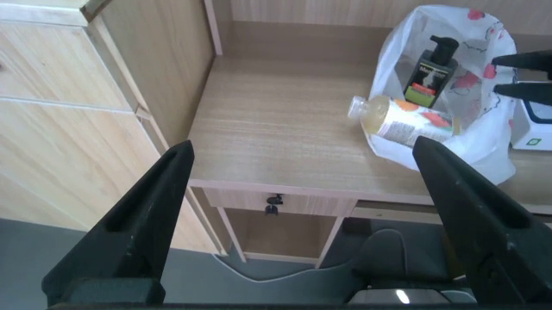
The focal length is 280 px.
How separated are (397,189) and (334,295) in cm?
68.0

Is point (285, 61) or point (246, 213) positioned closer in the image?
point (285, 61)

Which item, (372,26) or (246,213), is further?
(246,213)

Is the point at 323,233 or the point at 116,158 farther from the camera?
the point at 323,233

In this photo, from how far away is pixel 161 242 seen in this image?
0.10 m

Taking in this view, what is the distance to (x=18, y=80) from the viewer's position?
38.1cm

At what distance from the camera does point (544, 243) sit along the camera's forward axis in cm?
7.4

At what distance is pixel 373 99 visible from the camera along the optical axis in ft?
1.56

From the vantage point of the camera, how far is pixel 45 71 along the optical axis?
0.36 m

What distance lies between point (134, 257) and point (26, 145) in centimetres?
61.3

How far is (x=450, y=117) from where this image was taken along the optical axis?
0.45 m

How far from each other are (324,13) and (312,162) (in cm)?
40.2

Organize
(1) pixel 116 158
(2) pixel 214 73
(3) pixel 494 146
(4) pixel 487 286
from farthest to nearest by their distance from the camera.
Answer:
(2) pixel 214 73, (1) pixel 116 158, (3) pixel 494 146, (4) pixel 487 286

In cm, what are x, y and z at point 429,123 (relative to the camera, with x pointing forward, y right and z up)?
(44.3, 24.6, 5.8)

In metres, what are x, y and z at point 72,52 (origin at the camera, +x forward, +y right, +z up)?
(0.324, -0.222, 0.121)

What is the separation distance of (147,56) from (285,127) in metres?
0.24

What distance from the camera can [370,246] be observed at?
106.8 centimetres

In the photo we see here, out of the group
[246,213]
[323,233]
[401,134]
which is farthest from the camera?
[246,213]

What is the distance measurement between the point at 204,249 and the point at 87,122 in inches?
24.94

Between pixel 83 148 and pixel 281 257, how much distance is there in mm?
678

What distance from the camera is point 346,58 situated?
0.62 metres

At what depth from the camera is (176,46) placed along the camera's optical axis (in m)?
0.47

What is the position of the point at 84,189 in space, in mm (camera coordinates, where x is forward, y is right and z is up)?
(659, -425, -65)
